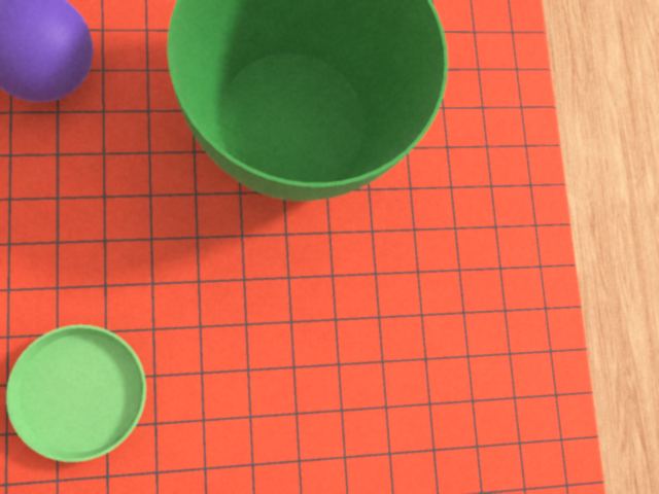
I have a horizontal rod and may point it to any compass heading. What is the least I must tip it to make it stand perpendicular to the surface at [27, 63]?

48 degrees

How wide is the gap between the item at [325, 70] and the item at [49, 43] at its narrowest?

4.0 centimetres

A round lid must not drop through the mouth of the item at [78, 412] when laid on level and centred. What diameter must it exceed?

4.8 centimetres

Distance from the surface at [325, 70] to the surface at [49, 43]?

11.4 centimetres

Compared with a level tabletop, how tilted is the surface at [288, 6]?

73 degrees

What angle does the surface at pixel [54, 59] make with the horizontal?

48 degrees

